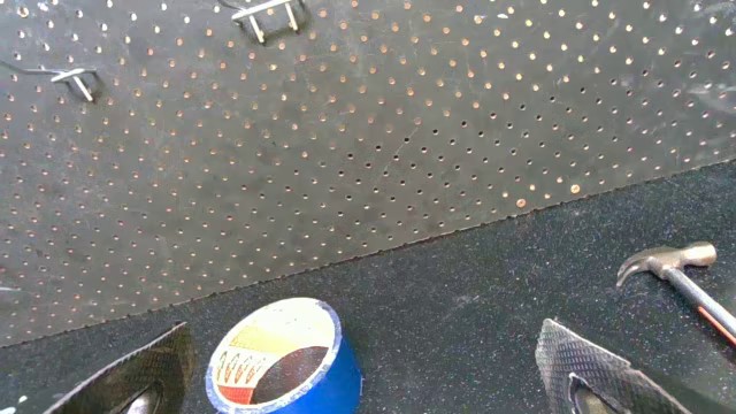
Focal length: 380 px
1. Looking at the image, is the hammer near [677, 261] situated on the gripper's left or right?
Right.
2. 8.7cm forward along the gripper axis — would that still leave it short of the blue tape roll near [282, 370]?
Yep.
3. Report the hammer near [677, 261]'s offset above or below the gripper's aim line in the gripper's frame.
Down 75mm.
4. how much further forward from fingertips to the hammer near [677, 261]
135mm.
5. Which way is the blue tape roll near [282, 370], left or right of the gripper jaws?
Left.
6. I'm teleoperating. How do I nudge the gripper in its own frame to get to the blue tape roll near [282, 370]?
Left 66mm / down 170mm / forward 120mm.
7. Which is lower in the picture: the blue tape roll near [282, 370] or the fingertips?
The blue tape roll near [282, 370].
